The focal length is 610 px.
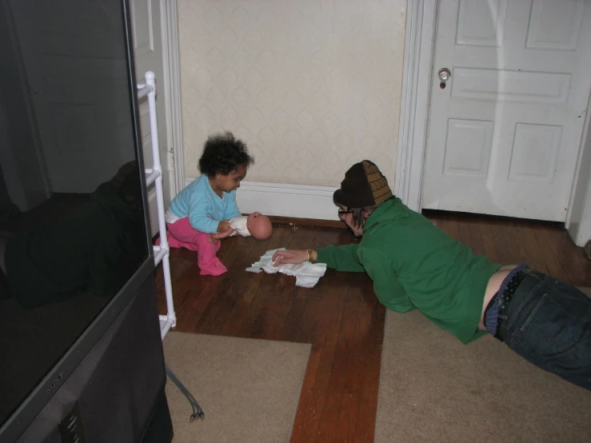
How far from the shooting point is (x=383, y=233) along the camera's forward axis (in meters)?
2.32

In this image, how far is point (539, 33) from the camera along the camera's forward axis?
311 cm

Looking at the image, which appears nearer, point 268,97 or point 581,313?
point 581,313

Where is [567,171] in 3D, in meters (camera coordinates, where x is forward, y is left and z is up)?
(3.37, -1.51, 0.28)

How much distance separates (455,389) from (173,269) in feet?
4.73

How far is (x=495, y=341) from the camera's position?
238 centimetres

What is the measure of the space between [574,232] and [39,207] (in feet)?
9.66

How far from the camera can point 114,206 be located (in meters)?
1.39

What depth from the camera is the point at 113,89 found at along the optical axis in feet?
4.47

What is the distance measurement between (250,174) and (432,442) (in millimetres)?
2012

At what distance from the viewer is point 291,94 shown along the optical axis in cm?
329

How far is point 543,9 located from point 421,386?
206 cm

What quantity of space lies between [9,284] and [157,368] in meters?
0.79

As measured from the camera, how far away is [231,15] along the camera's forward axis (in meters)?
3.18

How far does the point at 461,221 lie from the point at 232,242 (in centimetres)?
134

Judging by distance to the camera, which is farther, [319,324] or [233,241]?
[233,241]

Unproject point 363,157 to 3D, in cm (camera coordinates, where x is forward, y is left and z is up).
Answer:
(338, -38, 36)

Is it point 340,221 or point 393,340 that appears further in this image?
point 340,221

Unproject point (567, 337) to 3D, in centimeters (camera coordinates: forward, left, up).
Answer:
(185, -83, -35)

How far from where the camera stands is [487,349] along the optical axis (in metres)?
2.34

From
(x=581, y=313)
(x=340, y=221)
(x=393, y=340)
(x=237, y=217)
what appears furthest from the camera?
(x=340, y=221)

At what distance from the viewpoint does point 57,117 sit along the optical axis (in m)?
1.12

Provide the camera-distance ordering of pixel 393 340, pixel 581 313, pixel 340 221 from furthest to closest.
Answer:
pixel 340 221
pixel 393 340
pixel 581 313
